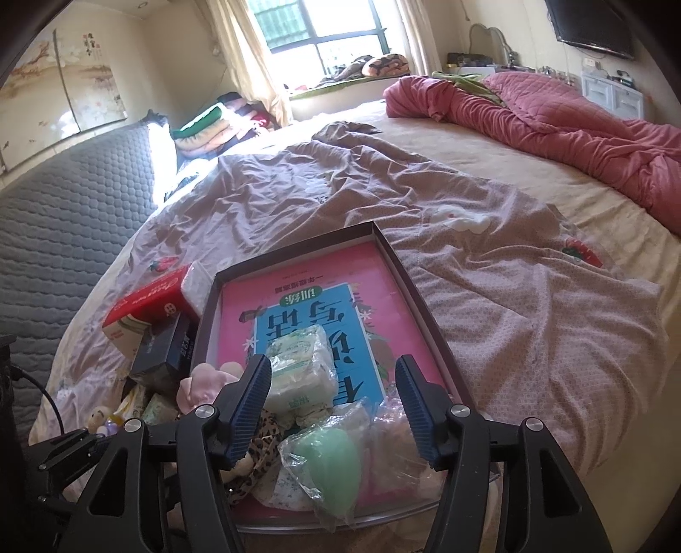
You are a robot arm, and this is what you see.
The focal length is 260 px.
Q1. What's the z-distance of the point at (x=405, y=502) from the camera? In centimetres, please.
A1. 11.6 cm

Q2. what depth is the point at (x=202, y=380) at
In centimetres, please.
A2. 17.8 cm

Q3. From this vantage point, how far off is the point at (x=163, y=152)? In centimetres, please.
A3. 124.2 cm

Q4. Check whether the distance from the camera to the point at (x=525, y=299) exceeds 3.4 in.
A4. yes

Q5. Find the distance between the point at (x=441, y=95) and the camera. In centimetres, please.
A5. 68.5 cm

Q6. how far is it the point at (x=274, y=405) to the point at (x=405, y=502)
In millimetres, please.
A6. 112 mm

